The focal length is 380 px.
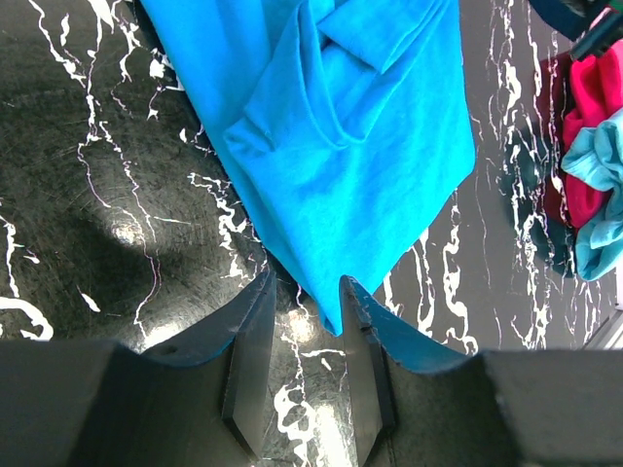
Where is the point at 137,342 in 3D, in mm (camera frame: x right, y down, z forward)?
(-80, 49, 173)

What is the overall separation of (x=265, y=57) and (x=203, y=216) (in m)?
0.083

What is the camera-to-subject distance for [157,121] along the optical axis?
17.3 centimetres

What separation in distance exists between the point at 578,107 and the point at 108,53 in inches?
18.42

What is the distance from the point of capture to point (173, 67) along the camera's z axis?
17.2 cm

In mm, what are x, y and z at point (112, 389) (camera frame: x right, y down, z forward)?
(-21, 16, 39)

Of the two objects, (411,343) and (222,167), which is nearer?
(411,343)

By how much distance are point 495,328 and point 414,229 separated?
19.0cm

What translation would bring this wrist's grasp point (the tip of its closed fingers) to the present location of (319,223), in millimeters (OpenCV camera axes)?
(5, -26, 48)

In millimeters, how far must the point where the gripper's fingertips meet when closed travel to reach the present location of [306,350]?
95

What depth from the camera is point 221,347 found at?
0.252 ft

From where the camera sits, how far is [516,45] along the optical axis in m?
0.357

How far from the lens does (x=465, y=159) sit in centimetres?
28.3

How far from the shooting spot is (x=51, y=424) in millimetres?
31

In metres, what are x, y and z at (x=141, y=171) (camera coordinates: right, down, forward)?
(-0.077, -0.029, 0.170)

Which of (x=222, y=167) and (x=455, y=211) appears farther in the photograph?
(x=455, y=211)

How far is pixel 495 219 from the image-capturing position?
35.1cm

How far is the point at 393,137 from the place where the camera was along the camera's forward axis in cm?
22.9

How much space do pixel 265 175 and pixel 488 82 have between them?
25.4 centimetres

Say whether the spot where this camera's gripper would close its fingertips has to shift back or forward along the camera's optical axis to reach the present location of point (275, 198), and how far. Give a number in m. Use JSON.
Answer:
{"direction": "forward", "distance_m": 0.039}

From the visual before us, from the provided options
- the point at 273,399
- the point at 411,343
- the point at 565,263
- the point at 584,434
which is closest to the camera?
the point at 584,434

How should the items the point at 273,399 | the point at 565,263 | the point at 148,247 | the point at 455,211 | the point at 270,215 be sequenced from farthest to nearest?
the point at 565,263
the point at 455,211
the point at 273,399
the point at 270,215
the point at 148,247

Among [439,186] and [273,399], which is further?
[439,186]

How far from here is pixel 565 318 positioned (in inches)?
18.19

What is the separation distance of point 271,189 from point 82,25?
0.103 m

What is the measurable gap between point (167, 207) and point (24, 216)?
0.055 meters

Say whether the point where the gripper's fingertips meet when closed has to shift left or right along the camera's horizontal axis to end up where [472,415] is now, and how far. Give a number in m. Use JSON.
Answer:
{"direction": "right", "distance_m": 0.019}
